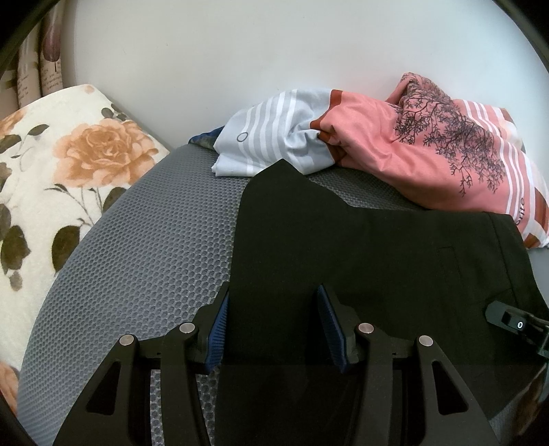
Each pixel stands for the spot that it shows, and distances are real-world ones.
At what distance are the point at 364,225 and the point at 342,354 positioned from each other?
0.371ft

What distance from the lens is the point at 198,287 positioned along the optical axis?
0.140 metres

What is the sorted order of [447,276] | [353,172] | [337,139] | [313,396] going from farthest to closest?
[353,172] → [337,139] → [447,276] → [313,396]

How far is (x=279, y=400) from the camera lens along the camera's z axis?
0.082 metres

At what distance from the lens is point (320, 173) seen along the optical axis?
0.255 metres

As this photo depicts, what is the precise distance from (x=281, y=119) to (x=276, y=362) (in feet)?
0.762

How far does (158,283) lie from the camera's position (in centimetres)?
13.9

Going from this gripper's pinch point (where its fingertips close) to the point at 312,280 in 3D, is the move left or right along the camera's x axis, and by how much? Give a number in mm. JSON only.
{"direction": "right", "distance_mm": 22}

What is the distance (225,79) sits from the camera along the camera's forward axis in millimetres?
294

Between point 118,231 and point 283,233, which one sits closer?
point 283,233

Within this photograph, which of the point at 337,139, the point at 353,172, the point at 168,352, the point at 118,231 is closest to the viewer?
the point at 168,352

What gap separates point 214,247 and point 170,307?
6.0 centimetres

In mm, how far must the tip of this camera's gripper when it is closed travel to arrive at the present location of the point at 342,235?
61

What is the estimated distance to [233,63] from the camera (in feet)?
0.890

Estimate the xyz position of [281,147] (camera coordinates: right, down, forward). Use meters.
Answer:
(0.007, -0.091, 0.215)

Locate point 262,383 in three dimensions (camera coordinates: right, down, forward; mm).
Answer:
(-6, 76, 87)

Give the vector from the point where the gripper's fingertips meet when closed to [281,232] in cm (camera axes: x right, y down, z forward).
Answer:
(0.5, -3.5, 0.8)

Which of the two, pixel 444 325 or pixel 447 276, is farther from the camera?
pixel 447 276

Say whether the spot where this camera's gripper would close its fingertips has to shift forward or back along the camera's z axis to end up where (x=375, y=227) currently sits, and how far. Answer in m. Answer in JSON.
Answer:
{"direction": "forward", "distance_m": 0.025}

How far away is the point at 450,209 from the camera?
0.183 m

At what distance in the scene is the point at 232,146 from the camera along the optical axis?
0.796ft

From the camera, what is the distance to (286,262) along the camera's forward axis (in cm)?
12.6

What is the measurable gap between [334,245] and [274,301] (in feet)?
0.189

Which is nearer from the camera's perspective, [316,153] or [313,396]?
[313,396]

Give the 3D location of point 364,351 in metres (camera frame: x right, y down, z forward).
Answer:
(0.034, 0.045, 0.065)

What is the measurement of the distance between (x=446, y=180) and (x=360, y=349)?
20.3 centimetres

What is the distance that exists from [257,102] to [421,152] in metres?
0.274
